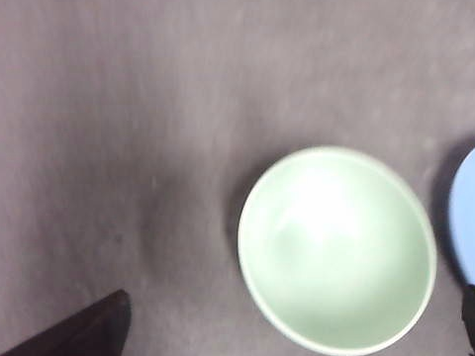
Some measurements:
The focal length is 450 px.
[request] I want a half-size crop that includes the part of the bowl at (337, 249). Which half do I discard, left or right?
[reply] left
[request] After a horizontal flip (left swapped with right), which half of the image would the part of the bowl at (337, 249) be in, left or right?
[reply] left
